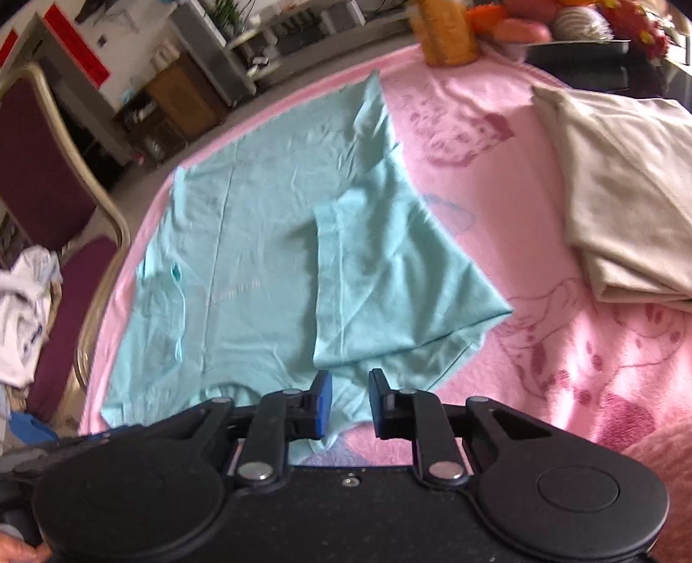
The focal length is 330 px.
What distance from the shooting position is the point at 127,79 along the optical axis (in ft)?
5.340

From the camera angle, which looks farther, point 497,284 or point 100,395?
point 100,395

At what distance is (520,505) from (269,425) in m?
0.058

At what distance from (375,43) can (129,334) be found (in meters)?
1.890

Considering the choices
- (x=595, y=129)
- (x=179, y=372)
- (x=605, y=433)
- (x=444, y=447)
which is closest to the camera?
(x=444, y=447)

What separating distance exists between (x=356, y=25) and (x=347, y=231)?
2359 mm

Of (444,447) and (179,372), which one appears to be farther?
(179,372)

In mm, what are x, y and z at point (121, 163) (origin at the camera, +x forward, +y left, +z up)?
(2386, 2122, 1143)

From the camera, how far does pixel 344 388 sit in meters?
0.184

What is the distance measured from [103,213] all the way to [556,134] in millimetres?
704

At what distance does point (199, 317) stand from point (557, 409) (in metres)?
0.272

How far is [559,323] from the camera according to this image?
154 millimetres

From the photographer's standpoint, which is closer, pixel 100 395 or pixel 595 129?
pixel 595 129

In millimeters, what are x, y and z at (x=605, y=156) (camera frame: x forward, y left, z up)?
(162, -182, 92)

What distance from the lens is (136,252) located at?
39.2cm

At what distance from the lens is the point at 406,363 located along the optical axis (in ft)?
0.579

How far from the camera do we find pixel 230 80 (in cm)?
193.7

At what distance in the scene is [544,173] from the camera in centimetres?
20.8

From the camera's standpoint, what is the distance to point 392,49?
1.344 metres

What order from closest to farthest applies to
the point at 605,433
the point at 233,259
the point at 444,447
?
the point at 444,447
the point at 605,433
the point at 233,259

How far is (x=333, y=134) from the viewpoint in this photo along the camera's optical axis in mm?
332

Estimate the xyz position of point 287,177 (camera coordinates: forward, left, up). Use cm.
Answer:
(31.8, 6.0, 10.6)

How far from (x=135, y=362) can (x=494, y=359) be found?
1.034 ft
